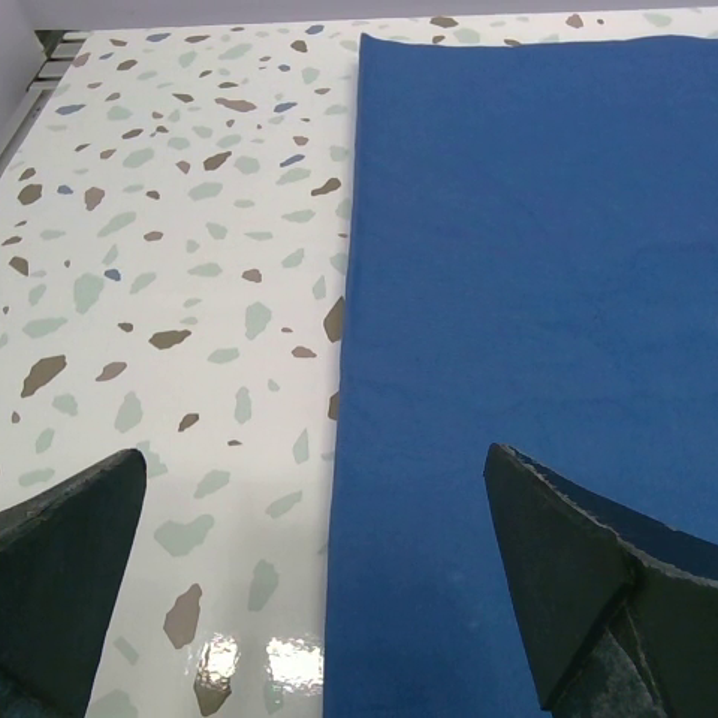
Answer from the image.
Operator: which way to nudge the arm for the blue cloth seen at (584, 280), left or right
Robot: right
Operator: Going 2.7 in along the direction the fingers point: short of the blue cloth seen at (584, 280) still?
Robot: Yes.
